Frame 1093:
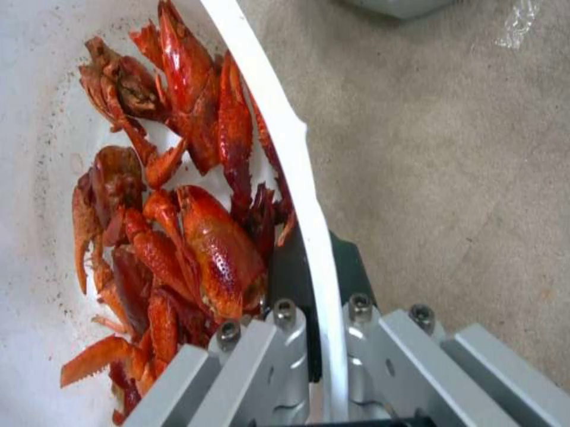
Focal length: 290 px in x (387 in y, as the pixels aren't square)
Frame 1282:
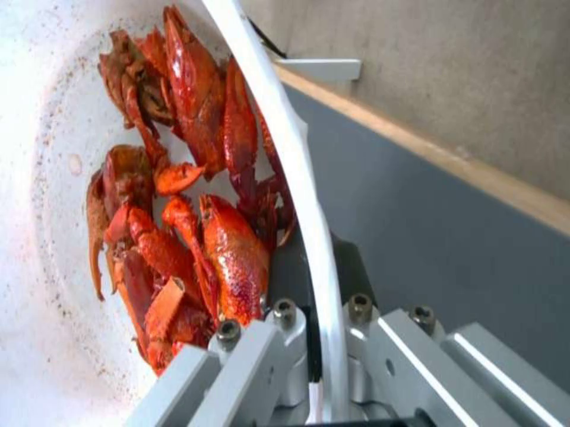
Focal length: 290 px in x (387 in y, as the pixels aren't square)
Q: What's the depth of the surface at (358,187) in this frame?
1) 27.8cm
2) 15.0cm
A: 1) 27.8cm
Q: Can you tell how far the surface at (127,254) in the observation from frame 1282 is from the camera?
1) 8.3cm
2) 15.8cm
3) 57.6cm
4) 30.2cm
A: 2) 15.8cm
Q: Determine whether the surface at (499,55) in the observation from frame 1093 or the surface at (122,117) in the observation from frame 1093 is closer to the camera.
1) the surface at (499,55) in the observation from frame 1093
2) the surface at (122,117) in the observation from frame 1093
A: 2) the surface at (122,117) in the observation from frame 1093
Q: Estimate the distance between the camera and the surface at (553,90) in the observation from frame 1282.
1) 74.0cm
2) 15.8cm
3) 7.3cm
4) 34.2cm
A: 1) 74.0cm
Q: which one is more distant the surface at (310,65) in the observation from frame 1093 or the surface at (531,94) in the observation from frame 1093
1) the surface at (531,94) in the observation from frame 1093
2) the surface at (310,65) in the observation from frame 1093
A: 2) the surface at (310,65) in the observation from frame 1093
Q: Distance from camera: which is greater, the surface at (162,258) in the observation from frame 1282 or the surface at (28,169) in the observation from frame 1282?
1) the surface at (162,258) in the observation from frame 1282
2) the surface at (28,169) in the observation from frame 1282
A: 2) the surface at (28,169) in the observation from frame 1282
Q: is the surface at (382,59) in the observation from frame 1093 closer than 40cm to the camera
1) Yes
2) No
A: 2) No
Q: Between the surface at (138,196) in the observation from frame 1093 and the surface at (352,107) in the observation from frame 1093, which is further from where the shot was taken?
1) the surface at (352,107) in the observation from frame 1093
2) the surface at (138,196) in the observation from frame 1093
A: 1) the surface at (352,107) in the observation from frame 1093
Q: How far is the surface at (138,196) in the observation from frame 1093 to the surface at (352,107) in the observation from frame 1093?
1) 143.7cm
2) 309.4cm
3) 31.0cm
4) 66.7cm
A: 4) 66.7cm
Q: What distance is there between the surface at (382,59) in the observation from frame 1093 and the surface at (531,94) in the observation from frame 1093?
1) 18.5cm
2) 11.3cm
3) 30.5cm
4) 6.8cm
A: 3) 30.5cm
